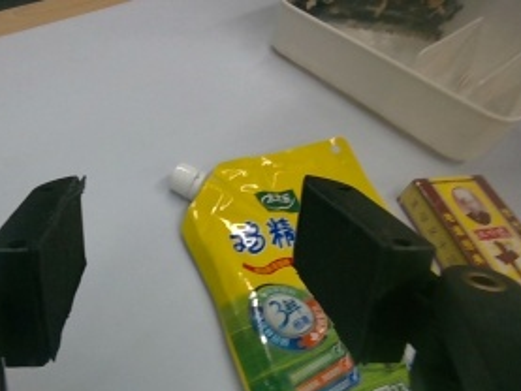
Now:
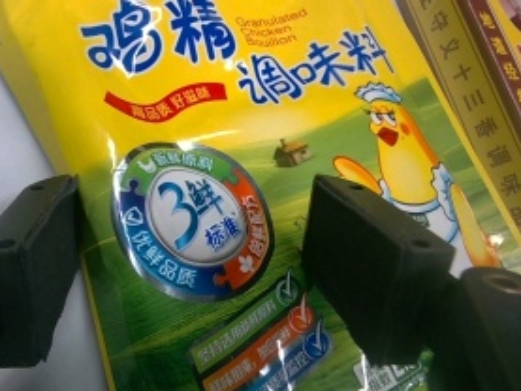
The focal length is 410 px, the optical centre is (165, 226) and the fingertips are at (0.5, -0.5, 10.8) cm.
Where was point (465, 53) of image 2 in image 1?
[441, 234]
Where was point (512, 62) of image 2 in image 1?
[468, 239]
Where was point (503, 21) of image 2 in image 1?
[460, 216]
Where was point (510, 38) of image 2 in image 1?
[466, 226]
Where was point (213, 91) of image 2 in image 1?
[290, 261]
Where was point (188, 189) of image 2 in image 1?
[283, 303]
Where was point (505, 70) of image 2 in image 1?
[463, 244]
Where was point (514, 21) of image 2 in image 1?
[469, 216]
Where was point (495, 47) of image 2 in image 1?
[455, 231]
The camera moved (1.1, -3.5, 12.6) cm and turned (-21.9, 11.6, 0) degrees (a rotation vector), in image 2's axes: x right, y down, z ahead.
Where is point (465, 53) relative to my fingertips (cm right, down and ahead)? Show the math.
In image 1: (441, 234)
Lens distortion: small
Without the rotation = (441, 234) rotated by (21.9, -11.6, 0) degrees = (346, 78)
Parallax in x = 346 − 465 = -119 px
Pixels from centre = 346 − 165 = 181 px
Depth = (focal length × move right − pixels from centre × move ahead) ÷ parallax = (410 × 1.1 − 181 × 12.6) ÷ (-119) = (451 − 2280.6) ÷ (-119) = -1829.6 ÷ (-119) = 15.4 cm
Right of the camera ≈ 11.4 cm
Down from the camera ≈ -6.6 cm
Offset = (right, down, depth) − fingertips = (11.4, -6.6, 15.4) − (0.5, -0.5, 10.8) = (10.9, -6.1, 4.6) cm
Between the fingers? no
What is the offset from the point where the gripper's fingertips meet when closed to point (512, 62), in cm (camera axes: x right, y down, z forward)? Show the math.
In image 1: (468, 239)
Lens distortion: small
Without the rotation = (468, 239) rotated by (21.9, -11.6, 0) degrees = (368, 84)
Parallax in x = 368 − 512 = -144 px
Pixels from centre = 368 − 165 = 203 px
Depth = (focal length × move right − pixels from centre × move ahead) ÷ parallax = (410 × 1.1 − 203 × 12.6) ÷ (-144) = (451 − 2557.8) ÷ (-144) = -2106.8 ÷ (-144) = 14.6 cm
Right of the camera ≈ 12.5 cm
Down from the camera ≈ -5.9 cm
Offset = (right, down, depth) − fingertips = (12.5, -5.9, 14.6) − (0.5, -0.5, 10.8) = (12.0, -5.4, 3.8) cm
Between the fingers? no
